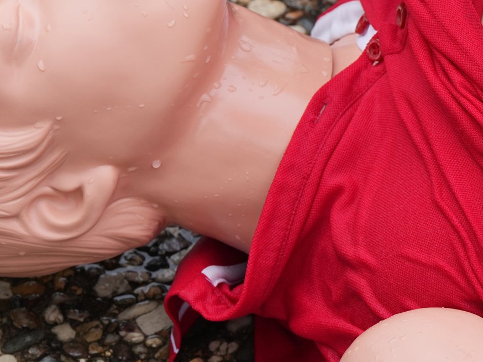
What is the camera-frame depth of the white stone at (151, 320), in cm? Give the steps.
Edge pixels: (139, 329), (167, 314)
Physical size across the view ≈ 6.2 cm
Size in the image = √((167 - 139)² + (329 - 314)²) = 32 px
Focal length ≈ 970 px
Depth = focal length · physical size / size in the image = 970 · 6.2 / 32 = 187.9 cm
